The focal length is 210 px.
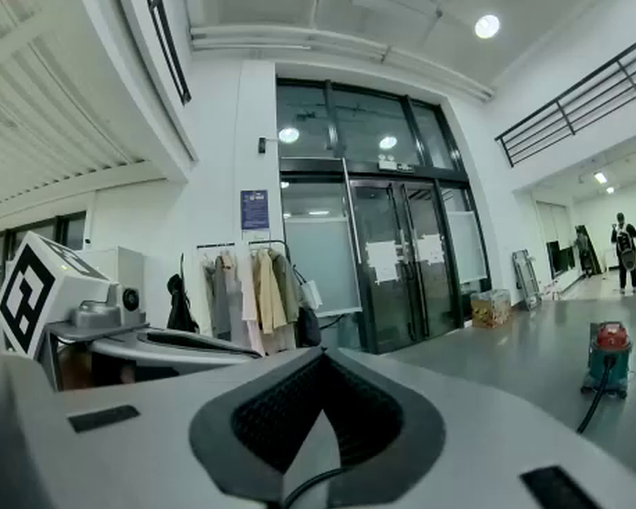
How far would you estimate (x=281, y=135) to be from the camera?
275.1 cm

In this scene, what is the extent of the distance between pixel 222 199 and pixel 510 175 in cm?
544.1

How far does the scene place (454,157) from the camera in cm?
359.0

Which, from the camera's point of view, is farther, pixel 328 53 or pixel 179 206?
pixel 328 53

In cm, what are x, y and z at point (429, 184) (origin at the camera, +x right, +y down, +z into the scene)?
(191.5, -120.2, 321.6)

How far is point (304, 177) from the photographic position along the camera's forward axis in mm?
2760

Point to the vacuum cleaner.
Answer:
(608, 358)

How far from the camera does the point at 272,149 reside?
7.741ft

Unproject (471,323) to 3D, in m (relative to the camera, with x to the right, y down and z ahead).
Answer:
(2.556, 1.174, 2.941)

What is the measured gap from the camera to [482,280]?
3.285 m

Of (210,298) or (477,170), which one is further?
(477,170)

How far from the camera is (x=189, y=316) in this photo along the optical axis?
172.2cm

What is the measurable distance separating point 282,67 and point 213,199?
2.530 metres

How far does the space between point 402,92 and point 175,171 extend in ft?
13.926

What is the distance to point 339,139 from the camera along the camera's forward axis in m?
2.958

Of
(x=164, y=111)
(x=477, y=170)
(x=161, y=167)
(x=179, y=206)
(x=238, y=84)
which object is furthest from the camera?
(x=477, y=170)

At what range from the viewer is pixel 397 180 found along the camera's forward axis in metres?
3.058

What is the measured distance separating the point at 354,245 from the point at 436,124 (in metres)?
3.605
